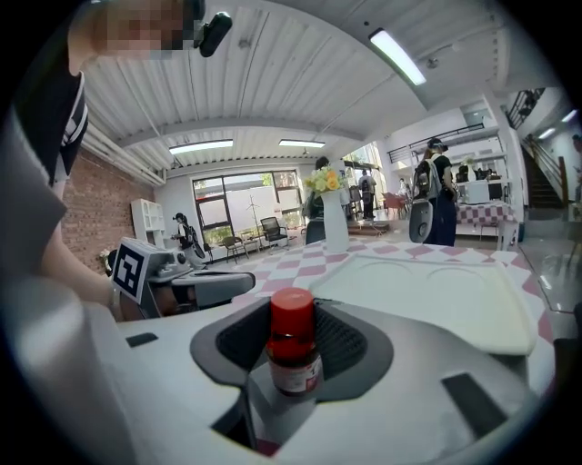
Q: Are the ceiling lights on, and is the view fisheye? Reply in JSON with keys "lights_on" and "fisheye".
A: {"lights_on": true, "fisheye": true}
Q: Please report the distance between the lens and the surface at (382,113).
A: 226 cm.
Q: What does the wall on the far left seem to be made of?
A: Reddish-brown brick
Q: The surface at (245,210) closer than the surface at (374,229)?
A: No.
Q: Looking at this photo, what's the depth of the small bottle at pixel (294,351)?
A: 8 cm.
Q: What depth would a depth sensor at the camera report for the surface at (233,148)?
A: 314 cm.
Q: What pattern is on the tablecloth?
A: Pink and white checks
